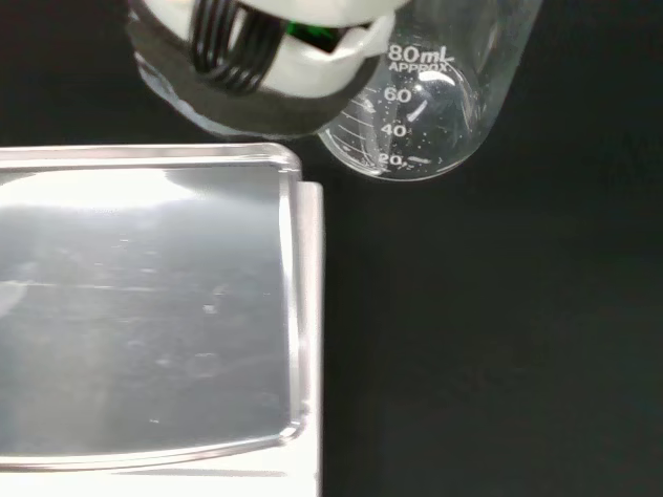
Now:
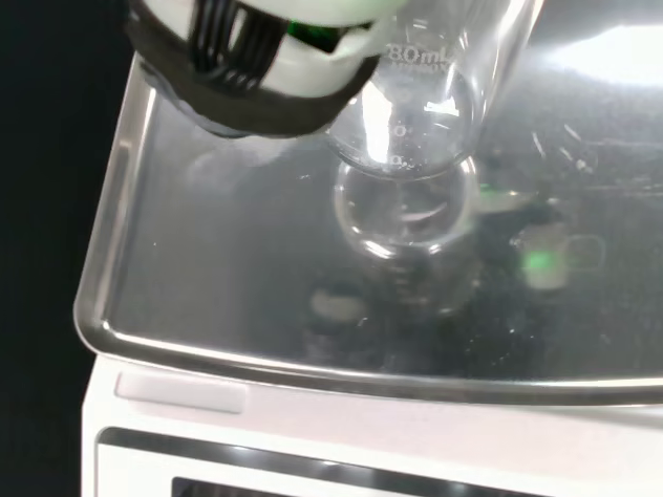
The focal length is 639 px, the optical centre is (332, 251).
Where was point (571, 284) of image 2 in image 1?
[196, 385]
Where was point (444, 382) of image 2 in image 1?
[105, 459]
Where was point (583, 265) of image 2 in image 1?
[205, 372]
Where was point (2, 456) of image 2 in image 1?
out of view
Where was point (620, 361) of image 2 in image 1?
[220, 432]
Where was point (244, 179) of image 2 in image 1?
out of view
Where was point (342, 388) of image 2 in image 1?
[33, 471]
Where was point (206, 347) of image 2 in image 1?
out of view
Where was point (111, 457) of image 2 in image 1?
out of view
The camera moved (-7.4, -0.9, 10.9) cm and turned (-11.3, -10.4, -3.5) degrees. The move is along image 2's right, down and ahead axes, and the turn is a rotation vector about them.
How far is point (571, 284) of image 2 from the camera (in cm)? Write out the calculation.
Same point in image 1: (196, 385)
Lens distortion: small
Without the rotation = (196, 385) rotated by (11.3, 10.4, 3.5) degrees = (312, 251)
Parallax in x = 312 − 571 = -259 px
Pixels from centre = 312 − 332 = -20 px
Depth = (focal length × move right − pixels from centre × move ahead) ÷ parallax = (639 × (-7.4) − (-20) × 10.9) ÷ (-259) = (-4728.6 − (-218)) ÷ (-259) = -4510.6 ÷ (-259) = 17.4 cm
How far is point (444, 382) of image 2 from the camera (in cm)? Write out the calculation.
Same point in image 1: (105, 459)
Lens distortion: small
Without the rotation = (105, 459) rotated by (11.3, 10.4, 3.5) degrees = (228, 311)
Parallax in x = 228 − 444 = -216 px
Pixels from centre = 228 − 332 = -104 px
Depth = (focal length × move right − pixels from centre × move ahead) ÷ parallax = (639 × (-7.4) − (-104) × 10.9) ÷ (-216) = (-4728.6 − (-1133.6)) ÷ (-216) = -3595 ÷ (-216) = 16.6 cm
